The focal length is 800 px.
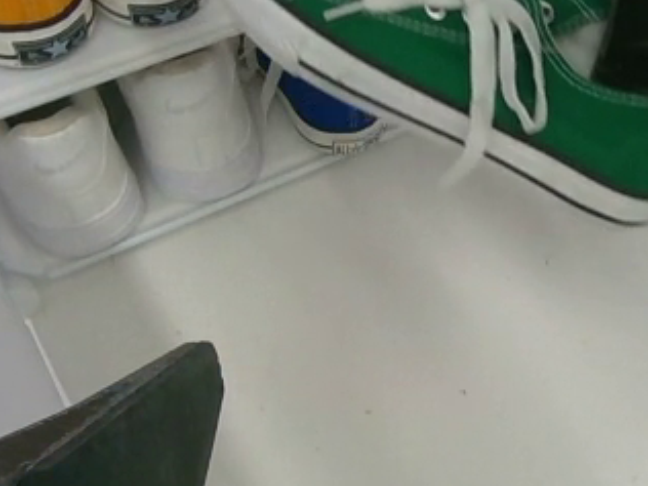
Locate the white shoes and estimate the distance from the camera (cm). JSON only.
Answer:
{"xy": [74, 181], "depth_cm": 49.2}

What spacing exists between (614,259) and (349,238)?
0.189 meters

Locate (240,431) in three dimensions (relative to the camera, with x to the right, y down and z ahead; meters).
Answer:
(-0.049, 0.115, 0.503)

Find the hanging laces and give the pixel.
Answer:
(478,66)

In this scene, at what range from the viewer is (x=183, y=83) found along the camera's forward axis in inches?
19.06

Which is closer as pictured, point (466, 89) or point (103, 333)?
point (466, 89)

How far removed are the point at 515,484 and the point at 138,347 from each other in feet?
0.827

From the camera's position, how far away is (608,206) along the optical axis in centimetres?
33.0

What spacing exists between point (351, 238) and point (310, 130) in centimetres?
8.1

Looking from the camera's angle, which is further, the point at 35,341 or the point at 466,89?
the point at 35,341

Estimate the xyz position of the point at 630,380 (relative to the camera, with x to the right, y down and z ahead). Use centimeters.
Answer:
(20.2, 9.1, 50.4)

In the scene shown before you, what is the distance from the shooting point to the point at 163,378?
0.131 metres

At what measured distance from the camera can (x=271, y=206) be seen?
58.1 cm

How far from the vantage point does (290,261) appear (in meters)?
0.559

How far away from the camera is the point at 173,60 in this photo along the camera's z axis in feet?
1.585

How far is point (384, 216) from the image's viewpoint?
573 mm

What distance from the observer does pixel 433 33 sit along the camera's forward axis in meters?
0.338

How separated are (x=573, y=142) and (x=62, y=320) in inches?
14.08

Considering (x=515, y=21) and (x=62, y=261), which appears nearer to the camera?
(x=515, y=21)
